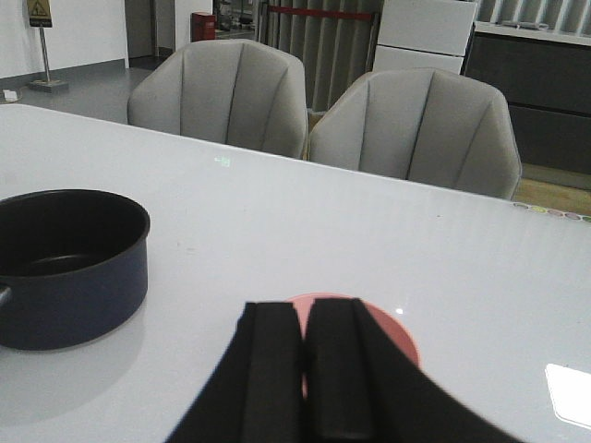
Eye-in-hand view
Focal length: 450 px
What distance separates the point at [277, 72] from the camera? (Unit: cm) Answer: approximately 114.9 centimetres
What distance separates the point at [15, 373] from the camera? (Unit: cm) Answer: approximately 38.7 centimetres
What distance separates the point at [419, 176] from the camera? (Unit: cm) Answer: approximately 111.4 centimetres
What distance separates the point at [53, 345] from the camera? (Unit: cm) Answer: approximately 40.6 centimetres
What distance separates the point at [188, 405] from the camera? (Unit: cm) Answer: approximately 37.7 centimetres
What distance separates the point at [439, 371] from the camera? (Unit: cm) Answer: approximately 43.7 centimetres
